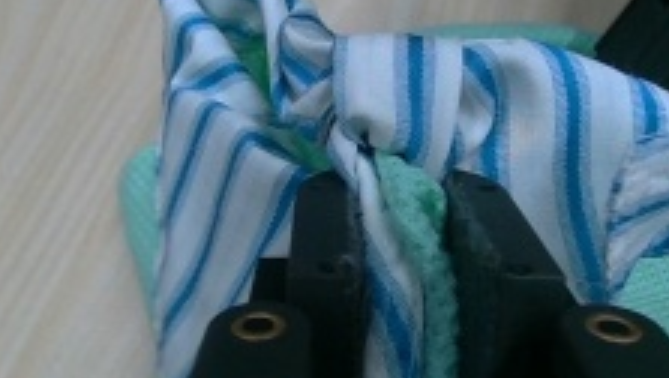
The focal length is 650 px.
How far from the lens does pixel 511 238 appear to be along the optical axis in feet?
0.268

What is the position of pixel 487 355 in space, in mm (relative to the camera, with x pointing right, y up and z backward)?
(18, -20, -77)

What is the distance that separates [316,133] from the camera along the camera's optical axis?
112mm

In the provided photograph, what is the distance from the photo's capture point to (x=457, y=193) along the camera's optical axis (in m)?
0.095

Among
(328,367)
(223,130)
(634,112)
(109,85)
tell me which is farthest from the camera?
(109,85)

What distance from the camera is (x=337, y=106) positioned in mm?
104

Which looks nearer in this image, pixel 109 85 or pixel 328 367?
pixel 328 367

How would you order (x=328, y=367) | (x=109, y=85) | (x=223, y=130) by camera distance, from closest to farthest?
(x=328, y=367) → (x=223, y=130) → (x=109, y=85)

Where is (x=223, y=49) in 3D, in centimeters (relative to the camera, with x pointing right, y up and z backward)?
(-2.4, 3.0, -14.0)

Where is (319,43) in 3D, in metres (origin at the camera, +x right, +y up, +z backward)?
(-0.003, 0.026, -0.115)

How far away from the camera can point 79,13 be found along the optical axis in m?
0.227

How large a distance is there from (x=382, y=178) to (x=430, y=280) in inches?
0.71

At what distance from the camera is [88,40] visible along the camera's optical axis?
221 millimetres

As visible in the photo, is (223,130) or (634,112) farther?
(223,130)

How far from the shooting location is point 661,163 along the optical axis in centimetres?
10.1

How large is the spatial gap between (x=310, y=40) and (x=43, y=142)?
128 mm

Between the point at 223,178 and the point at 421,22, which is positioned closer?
the point at 223,178

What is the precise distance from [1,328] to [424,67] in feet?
0.486

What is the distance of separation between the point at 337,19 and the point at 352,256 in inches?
5.61

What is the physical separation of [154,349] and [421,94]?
112 millimetres

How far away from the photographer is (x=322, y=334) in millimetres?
76

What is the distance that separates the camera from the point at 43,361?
17.9cm
